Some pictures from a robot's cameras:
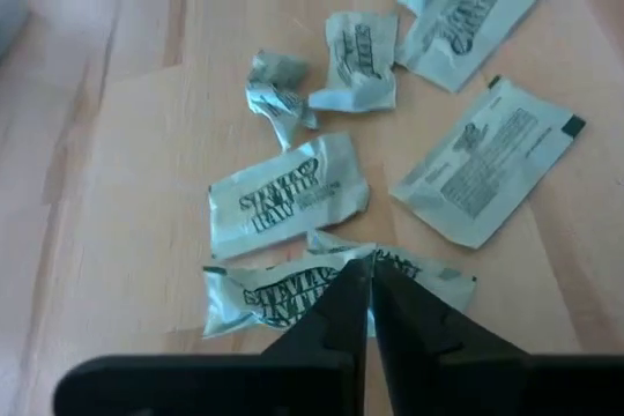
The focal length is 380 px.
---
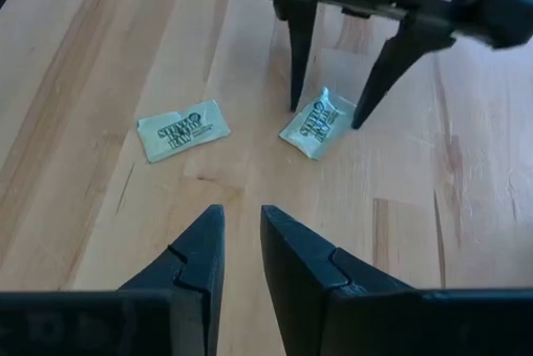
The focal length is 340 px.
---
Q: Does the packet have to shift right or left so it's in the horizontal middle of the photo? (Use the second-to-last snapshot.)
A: left
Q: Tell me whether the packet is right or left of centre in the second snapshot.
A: left
